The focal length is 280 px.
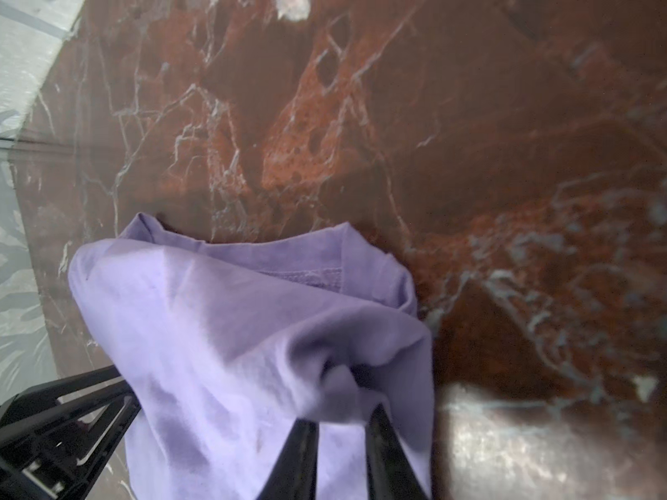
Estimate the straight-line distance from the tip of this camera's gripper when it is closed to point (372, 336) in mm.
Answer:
26

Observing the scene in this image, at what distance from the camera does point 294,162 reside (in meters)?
0.13

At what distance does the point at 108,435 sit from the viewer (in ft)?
0.67

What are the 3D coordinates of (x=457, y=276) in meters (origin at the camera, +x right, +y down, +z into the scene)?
(0.041, 0.008, 0.093)

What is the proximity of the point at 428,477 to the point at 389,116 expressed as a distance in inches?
4.95

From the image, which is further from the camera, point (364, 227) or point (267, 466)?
point (267, 466)

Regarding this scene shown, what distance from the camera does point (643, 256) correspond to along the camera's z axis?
0.07m

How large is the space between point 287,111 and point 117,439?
0.796ft

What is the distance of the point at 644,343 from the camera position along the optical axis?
6.9cm

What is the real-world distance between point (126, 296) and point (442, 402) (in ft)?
0.63

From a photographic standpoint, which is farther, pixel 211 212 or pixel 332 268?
pixel 211 212

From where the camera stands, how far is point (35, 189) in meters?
0.42

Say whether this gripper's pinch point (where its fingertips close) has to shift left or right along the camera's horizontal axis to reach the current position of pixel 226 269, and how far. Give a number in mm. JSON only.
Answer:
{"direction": "left", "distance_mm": 54}

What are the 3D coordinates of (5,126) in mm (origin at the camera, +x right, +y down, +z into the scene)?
(-555, -198, 487)

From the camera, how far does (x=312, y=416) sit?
0.09 meters

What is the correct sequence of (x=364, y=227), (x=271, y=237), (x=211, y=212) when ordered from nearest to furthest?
(x=364, y=227)
(x=271, y=237)
(x=211, y=212)

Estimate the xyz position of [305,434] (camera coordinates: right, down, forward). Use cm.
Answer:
(-0.7, 4.6, 7.6)

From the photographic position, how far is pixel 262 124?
0.441ft

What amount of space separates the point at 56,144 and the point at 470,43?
0.43 m

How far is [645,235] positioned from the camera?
6.6cm

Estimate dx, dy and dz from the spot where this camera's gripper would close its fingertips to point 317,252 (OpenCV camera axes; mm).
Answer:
(-8, -50, 30)

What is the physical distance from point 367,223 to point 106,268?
174 mm

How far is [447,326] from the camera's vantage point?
9.7 centimetres

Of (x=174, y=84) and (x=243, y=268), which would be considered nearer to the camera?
(x=243, y=268)

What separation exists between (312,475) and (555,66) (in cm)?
11.9

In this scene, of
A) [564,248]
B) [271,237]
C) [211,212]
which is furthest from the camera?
[211,212]

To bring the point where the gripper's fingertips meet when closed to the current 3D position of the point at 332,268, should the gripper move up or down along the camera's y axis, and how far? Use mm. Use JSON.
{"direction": "up", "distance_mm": 43}
